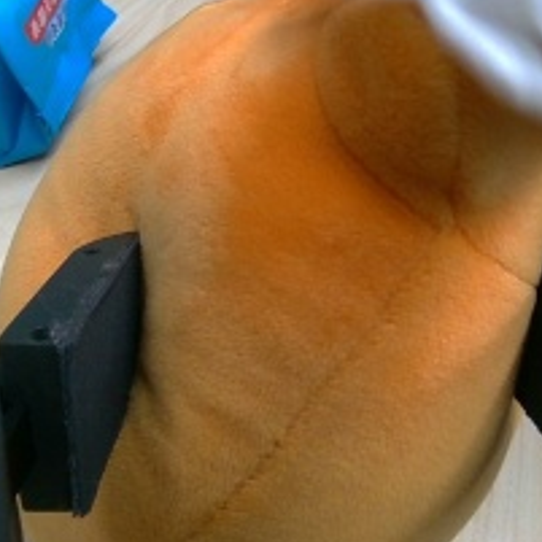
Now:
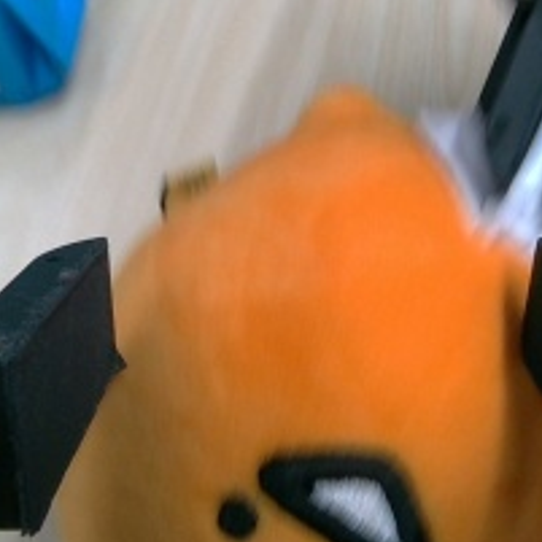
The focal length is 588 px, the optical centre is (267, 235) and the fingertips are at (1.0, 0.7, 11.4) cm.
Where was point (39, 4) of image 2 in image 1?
[38, 66]
